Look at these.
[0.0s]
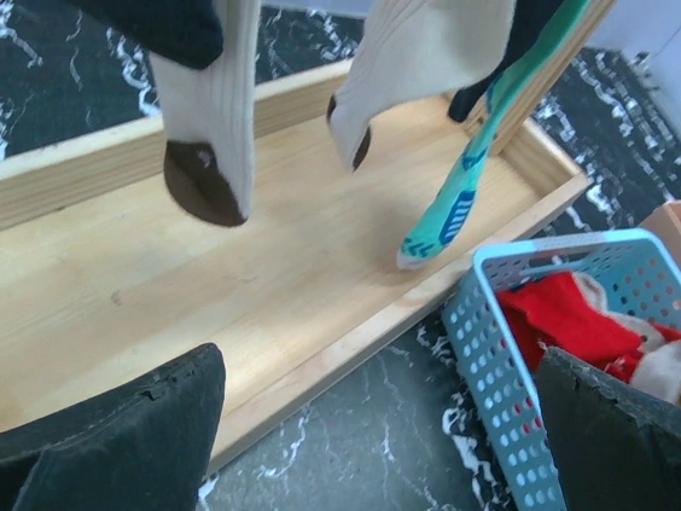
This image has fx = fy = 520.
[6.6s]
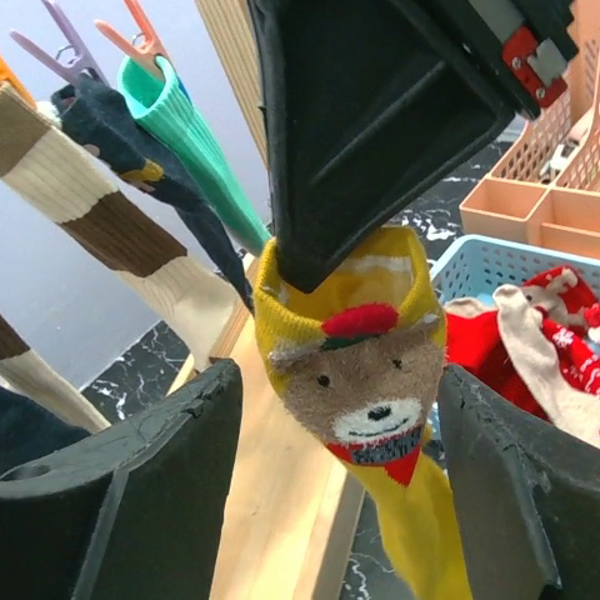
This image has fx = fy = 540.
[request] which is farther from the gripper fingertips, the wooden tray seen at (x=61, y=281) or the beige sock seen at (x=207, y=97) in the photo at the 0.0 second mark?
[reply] the wooden tray
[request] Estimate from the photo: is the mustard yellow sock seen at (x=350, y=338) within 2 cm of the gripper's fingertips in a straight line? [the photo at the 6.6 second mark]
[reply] yes
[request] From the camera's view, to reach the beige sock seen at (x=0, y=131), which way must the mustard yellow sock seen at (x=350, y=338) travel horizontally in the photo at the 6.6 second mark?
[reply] left
